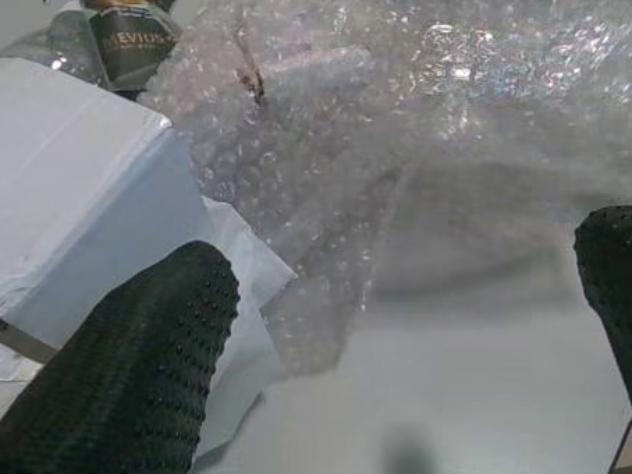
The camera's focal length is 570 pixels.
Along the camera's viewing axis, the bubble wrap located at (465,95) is 5.9 inches out.
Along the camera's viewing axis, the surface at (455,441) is 7.0 inches out.
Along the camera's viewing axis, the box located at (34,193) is 4.7 inches out.
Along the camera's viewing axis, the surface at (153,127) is 4.5 inches out.
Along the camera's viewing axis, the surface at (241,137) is 6.4 inches out.
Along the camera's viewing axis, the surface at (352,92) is 6.2 inches out.
